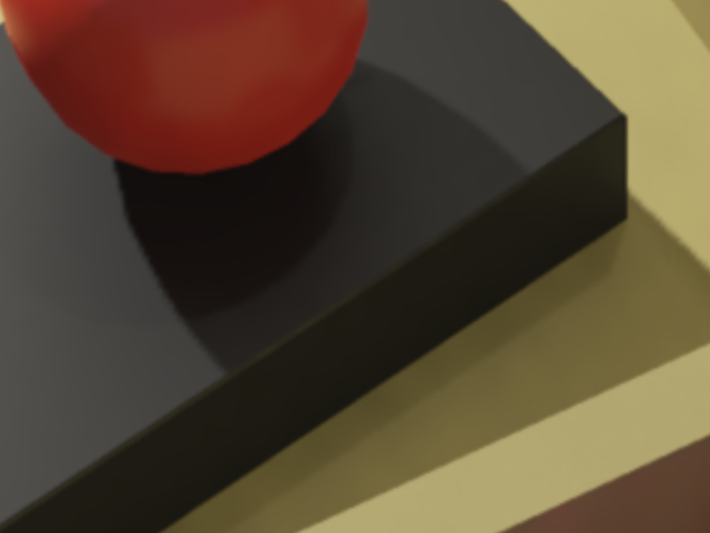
I'd like the distance from the camera to the box at 113,307.
[A] 0.16 m
[B] 1.33 m
[C] 0.32 m
[D] 0.65 m
Answer:
D
I'd like the distance from the camera to the spot at pixel 185,349.
[A] 0.65 m
[B] 3.03 m
[C] 1.08 m
[D] 1.81 m
Answer:
A
Any idea how far the box at 113,307 is from the spot at pixel 183,529?
[A] 0.02 m
[B] 0.04 m
Answer:
B
how far the spot at pixel 310,70 from the spot at pixel 185,349
[A] 0.12 m
[B] 0.26 m
[C] 0.57 m
[D] 0.06 m
Answer:
D
what is distance of the spot at pixel 534,382 to the camera
[A] 1.40 m
[B] 0.47 m
[C] 0.68 m
[D] 0.98 m
Answer:
C
distance from the spot at pixel 292,379 to the spot at pixel 534,382?
[A] 0.05 m
[B] 0.08 m
Answer:
A
Please verify whether the lens is less than 0.5 m from the spot at pixel 407,252.
[A] Yes
[B] No
Answer:
B
Tell me the distance from the camera to the spot at pixel 292,379.
[A] 1.24 m
[B] 0.66 m
[C] 2.35 m
Answer:
B
